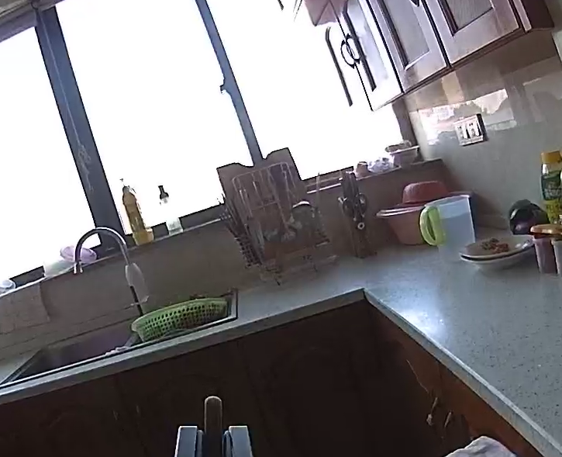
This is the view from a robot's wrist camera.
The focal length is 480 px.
Depth check: which is nearer the camera, pixel [291, 274] or pixel [284, 143]? pixel [291, 274]
Report the point-to-point distance between pixel [74, 371] and pixel [58, 230]. [feet] Just the number. 2.8
Work out how far pixel [58, 230] is from the camera's viewpoint. [feet] Just the number. 6.1
